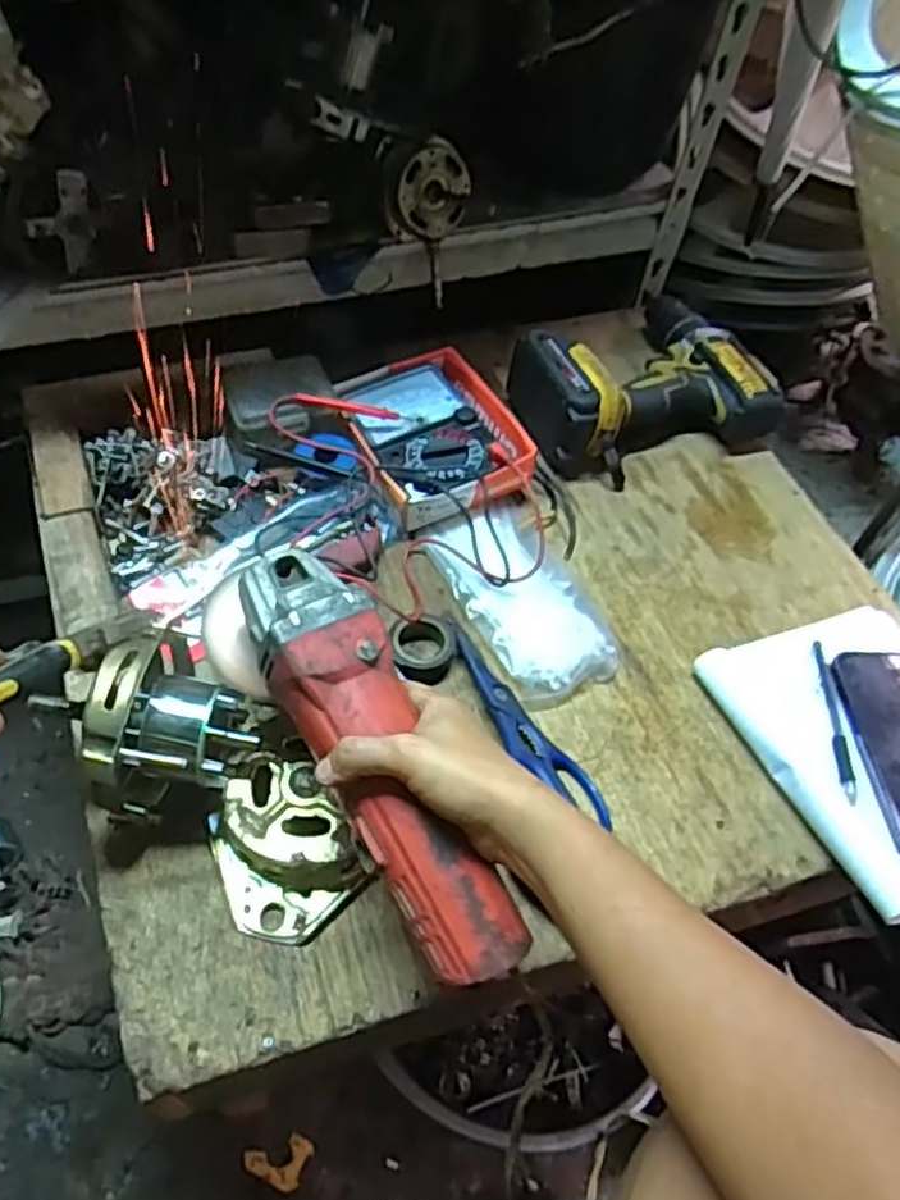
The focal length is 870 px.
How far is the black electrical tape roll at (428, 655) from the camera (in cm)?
66.1
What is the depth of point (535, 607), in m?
0.68
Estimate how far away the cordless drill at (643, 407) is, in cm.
81.2
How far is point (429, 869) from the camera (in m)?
0.46
